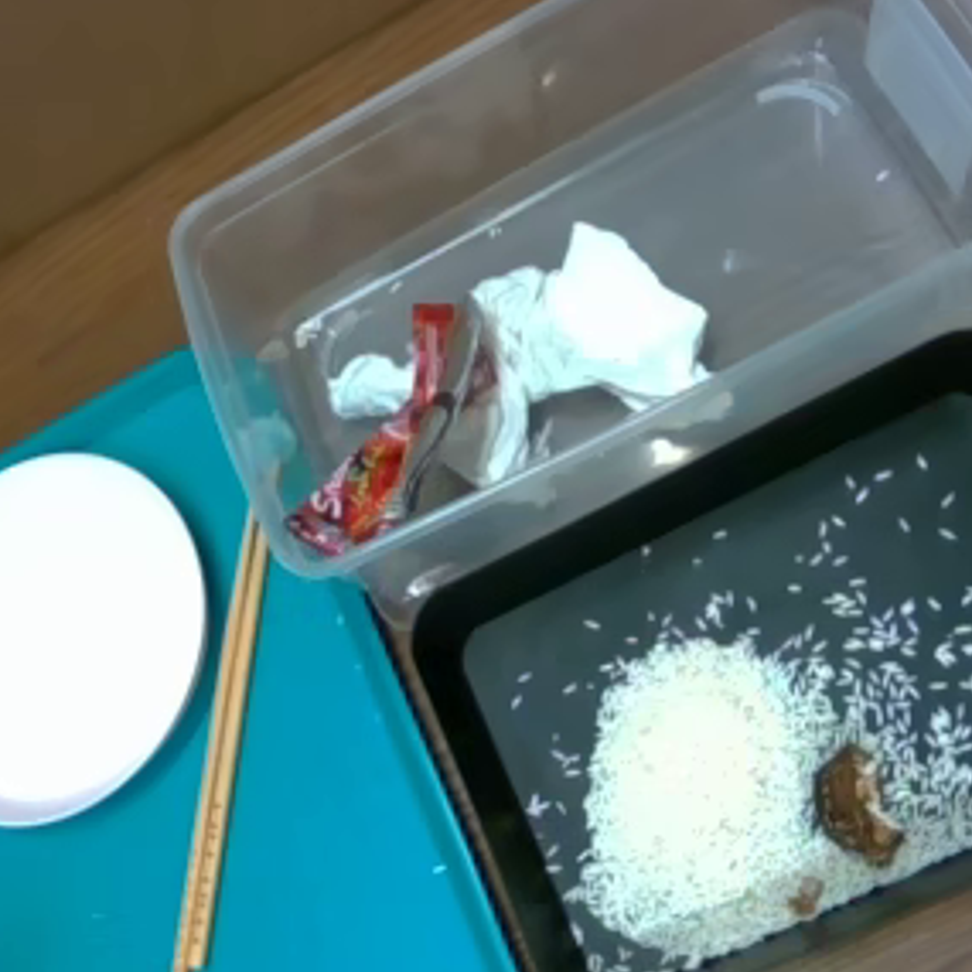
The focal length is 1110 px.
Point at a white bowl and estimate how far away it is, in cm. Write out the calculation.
Location: (52, 605)
Opposite edges: (42, 458), (42, 823)
Size in the image = 823 - 458 = 365 px
Real size: about 18.8 cm
Distance = focal length * real size / size in the image = 1110 * 18.8 / 365 = 57.2 cm
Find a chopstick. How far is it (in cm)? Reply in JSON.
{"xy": [237, 663], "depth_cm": 52.7}
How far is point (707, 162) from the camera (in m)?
0.52
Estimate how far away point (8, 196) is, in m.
0.60
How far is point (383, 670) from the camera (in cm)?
50.0
